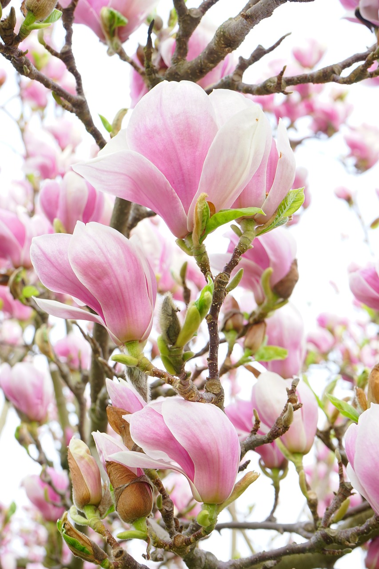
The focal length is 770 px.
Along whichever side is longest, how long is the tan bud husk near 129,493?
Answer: Roughly 3.2 centimeters at its longest.
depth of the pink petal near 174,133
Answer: Around 37.0 centimeters.
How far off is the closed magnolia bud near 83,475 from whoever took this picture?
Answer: I'd estimate 41.9 centimeters.
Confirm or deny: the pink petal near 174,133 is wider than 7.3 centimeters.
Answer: no
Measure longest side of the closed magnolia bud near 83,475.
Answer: It comes to about 3.7 centimeters.
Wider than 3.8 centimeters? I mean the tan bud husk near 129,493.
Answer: no
